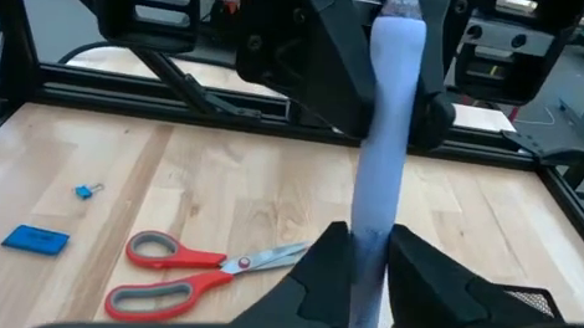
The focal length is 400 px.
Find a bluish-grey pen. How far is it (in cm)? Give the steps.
Location: (400, 26)
Endpoints: (356, 177), (401, 182)
Span in pixels = sqrt((401 - 356)^2 + (182 - 177)^2) = 45 px
Physical span ≈ 1.1 cm
Depth = focal length * physical span / span in pixels = 400 * 1.1 / 45 = 9.8 cm
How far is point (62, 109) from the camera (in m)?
0.499
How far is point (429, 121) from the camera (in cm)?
10.1
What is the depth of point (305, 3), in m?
0.112
